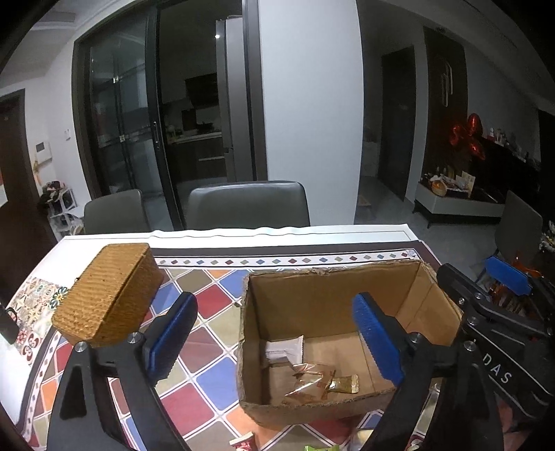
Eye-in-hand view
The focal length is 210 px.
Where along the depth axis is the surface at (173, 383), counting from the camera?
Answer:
24.1 centimeters
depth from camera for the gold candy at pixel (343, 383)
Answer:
23.1 centimeters
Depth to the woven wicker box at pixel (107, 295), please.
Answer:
27.2 centimeters
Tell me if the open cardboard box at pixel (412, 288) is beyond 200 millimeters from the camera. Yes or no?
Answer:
Yes
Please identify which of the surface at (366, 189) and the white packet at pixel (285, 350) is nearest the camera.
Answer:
The white packet at pixel (285, 350)
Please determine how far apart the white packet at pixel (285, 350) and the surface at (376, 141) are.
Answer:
361.7 centimeters
